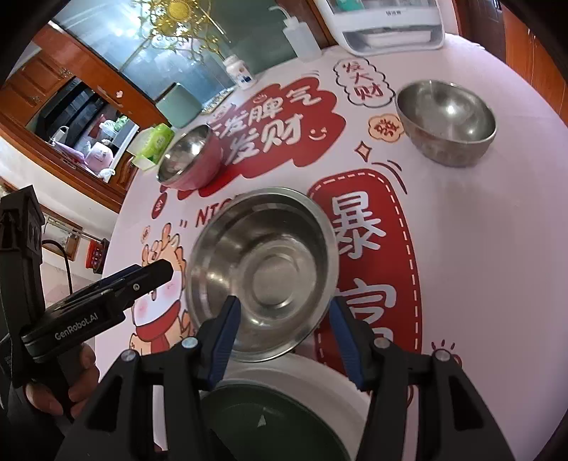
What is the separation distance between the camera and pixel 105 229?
127.3 centimetres

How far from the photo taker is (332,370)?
0.471ft

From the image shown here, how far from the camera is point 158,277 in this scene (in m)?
0.145

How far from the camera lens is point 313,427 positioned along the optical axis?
12.0 centimetres

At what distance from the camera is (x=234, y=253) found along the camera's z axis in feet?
0.735

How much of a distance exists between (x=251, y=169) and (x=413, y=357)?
0.967 feet

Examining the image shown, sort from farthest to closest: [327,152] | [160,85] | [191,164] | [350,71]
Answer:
[160,85], [350,71], [191,164], [327,152]

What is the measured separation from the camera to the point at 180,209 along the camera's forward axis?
1.155 feet

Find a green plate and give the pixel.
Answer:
(273,422)

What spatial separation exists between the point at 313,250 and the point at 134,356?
0.166 m

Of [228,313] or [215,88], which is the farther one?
[215,88]

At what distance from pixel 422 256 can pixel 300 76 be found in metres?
0.438

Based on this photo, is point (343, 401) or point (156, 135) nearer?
point (343, 401)

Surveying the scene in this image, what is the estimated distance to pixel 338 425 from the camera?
122 mm

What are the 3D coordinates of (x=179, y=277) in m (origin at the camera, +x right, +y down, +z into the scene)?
(-0.153, 0.049, 0.287)

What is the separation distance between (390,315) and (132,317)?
41.9cm

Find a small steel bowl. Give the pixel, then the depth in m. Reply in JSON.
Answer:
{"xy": [445, 122], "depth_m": 0.159}

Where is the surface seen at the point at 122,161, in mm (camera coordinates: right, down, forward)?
(-1182, -603, 1158)

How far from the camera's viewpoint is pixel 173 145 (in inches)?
13.03
